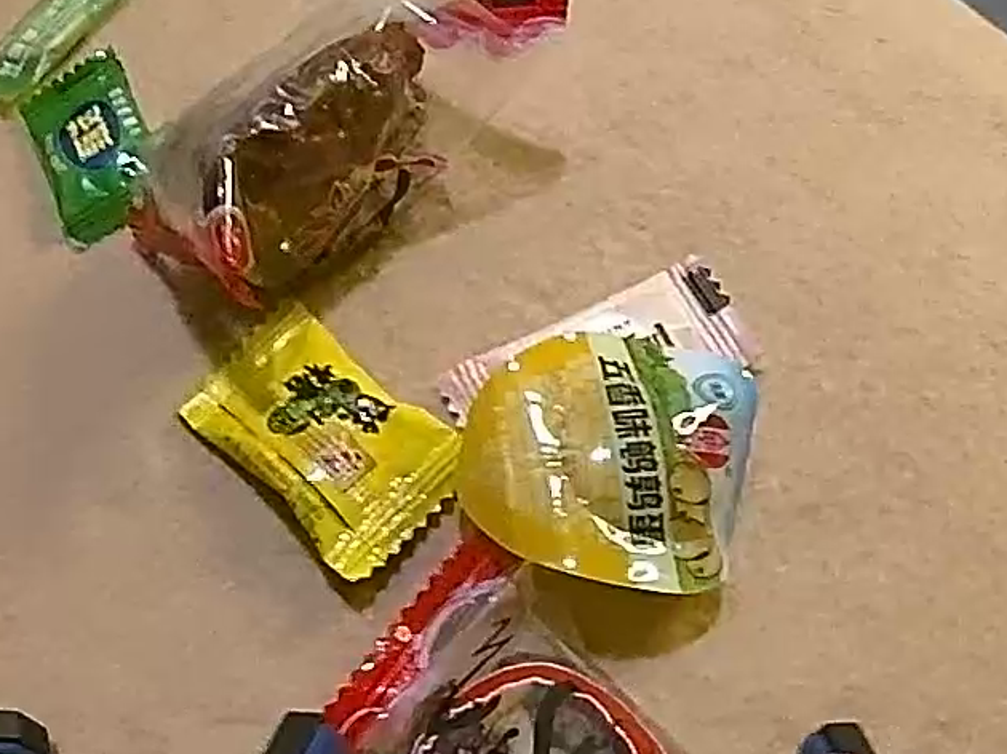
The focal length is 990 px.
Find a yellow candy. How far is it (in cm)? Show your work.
Position in the image: (363, 465)
Endpoints: (276, 493), (377, 384)
Apparent span = √((377 − 276)² + (493 − 384)²) = 149 px
True span ≈ 2.2 cm
Distance from the camera = focal length × true span ÷ apparent span = 990 × 2.2 ÷ 149 = 14.6 cm
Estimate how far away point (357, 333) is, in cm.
16.0
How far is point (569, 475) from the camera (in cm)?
12.9
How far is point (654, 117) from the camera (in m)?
0.177
